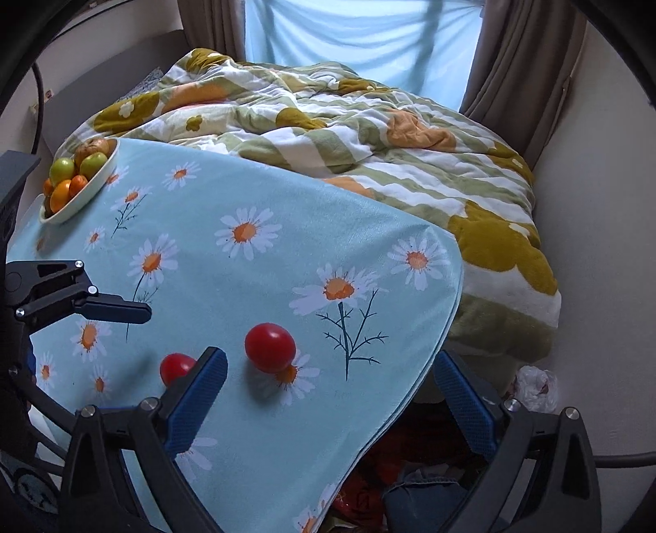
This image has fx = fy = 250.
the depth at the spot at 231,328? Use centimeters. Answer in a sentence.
The spot at 231,328 lies at roughly 17.2 centimeters from the camera.
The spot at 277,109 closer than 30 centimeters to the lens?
no
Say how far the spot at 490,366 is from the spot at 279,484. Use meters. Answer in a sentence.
A string stretched from the spot at 490,366 to the spot at 279,484 would measure 0.401 meters.
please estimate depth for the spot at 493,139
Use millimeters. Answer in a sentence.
Seen from the camera, the spot at 493,139 lies at a depth of 681 millimeters.
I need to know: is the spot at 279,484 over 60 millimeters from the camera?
yes
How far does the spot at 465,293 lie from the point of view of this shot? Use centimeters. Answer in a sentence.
From the lens, the spot at 465,293 is about 32.3 centimeters away.
